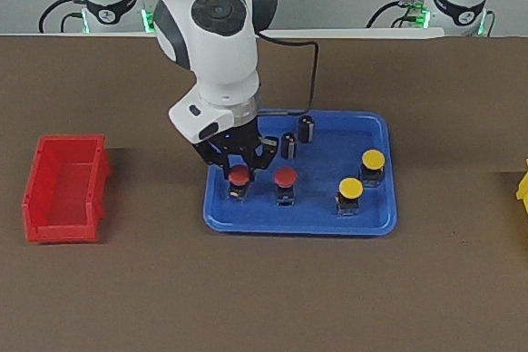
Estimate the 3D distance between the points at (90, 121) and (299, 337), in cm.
58.5
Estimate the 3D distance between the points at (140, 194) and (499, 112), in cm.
72.5
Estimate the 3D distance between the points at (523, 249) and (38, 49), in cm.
105.1
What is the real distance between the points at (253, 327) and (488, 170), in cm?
52.2
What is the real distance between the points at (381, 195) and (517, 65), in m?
0.47
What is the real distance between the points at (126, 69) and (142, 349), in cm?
58.9
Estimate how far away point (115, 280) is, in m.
0.91
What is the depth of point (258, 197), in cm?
100.1
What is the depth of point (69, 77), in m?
1.17
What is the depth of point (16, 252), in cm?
93.5
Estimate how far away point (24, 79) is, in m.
1.16
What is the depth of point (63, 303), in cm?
88.5
